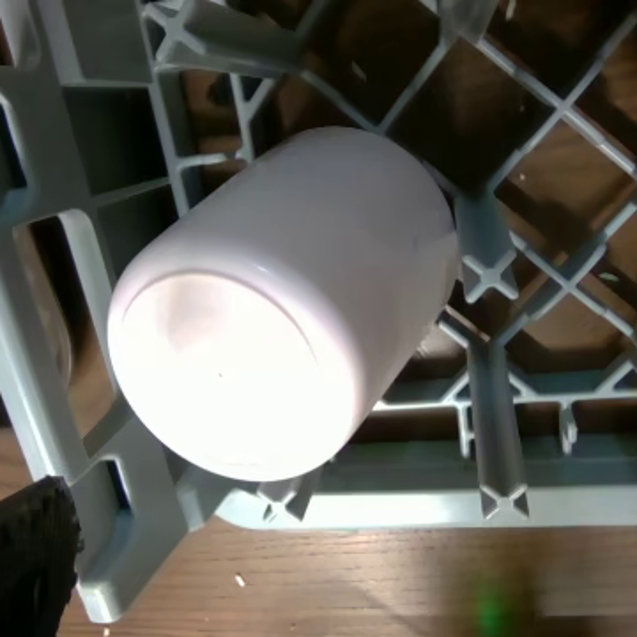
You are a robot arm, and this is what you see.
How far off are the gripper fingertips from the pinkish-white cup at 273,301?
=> 0.040 m from the fingertips.
